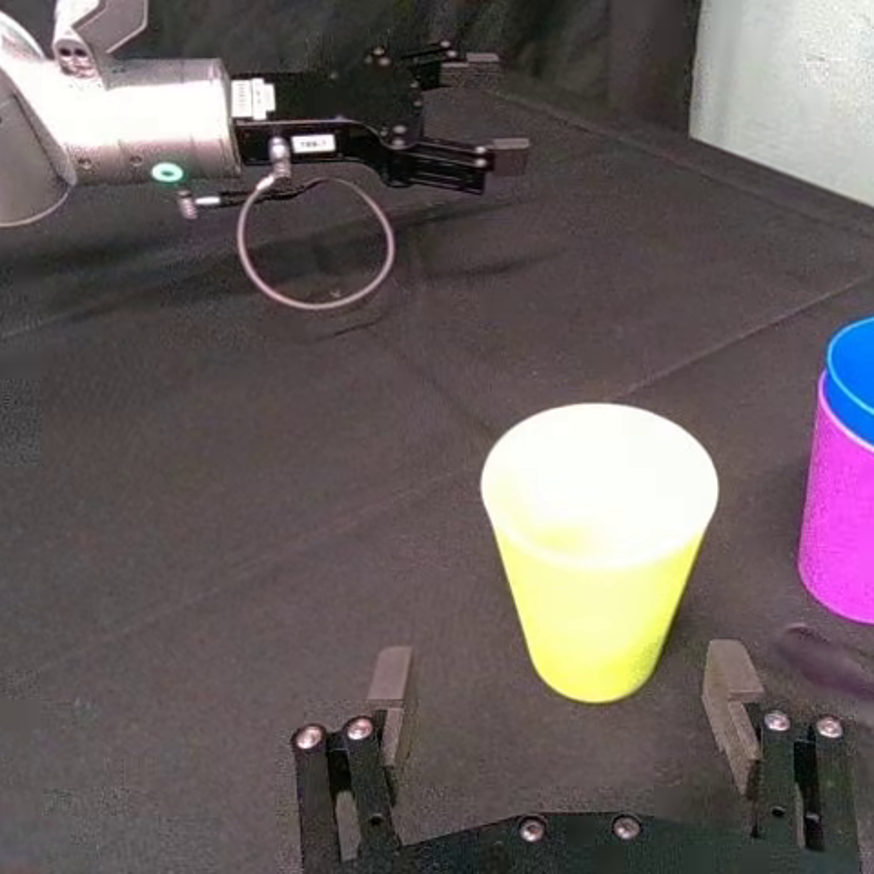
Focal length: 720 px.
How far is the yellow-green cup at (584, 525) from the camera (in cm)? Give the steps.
Physical size ≈ 8.9 cm
Endpoints: (533, 662), (629, 407)
Apparent size = √((629 - 533)² + (662 - 407)²) = 272 px
Depth = focal length · physical size / apparent size = 720 · 8.9 / 272 = 23.6 cm
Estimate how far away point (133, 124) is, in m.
0.338
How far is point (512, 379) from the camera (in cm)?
37.0
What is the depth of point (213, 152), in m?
0.353
